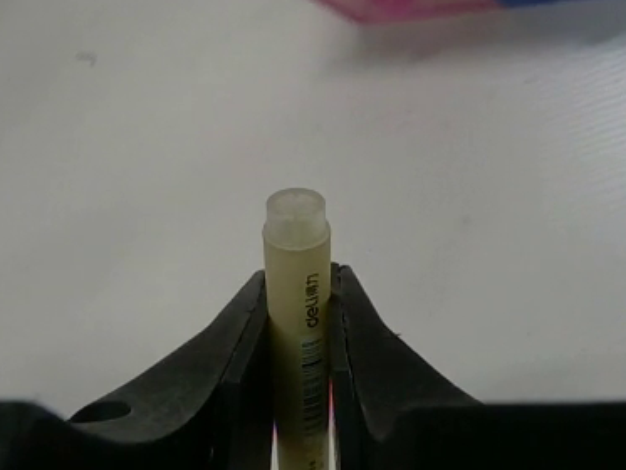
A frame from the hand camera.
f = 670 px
| point (539, 172) depth from viewpoint (centimetres) | 27 |
| direct distance point (571, 165)–point (338, 371) (centimetres) | 21 |
| point (150, 106) camera depth (centimetres) | 40 |
| point (0, 296) vs point (338, 371) closest | point (338, 371) |
